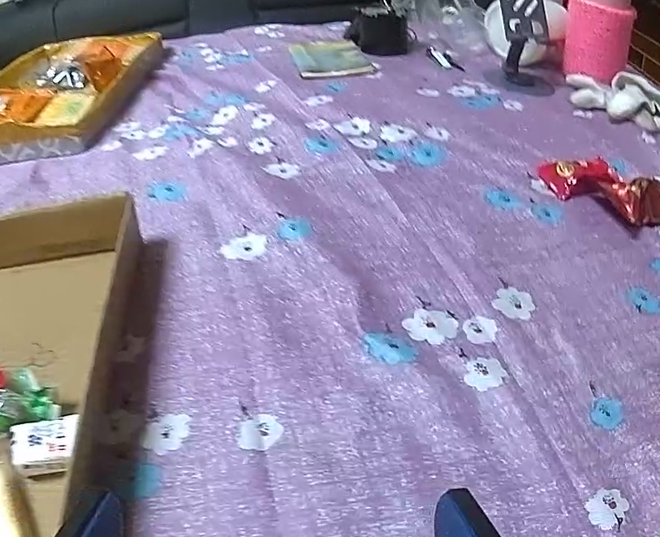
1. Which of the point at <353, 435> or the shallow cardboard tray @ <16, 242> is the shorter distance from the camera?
the point at <353, 435>
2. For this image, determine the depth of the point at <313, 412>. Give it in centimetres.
19.8 centimetres
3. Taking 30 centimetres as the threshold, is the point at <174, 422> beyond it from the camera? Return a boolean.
false
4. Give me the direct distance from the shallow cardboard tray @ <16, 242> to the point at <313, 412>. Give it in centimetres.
21.4 centimetres
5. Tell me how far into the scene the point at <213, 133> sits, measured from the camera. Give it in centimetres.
39.3 centimetres
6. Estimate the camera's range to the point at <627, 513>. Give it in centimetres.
15.6 centimetres
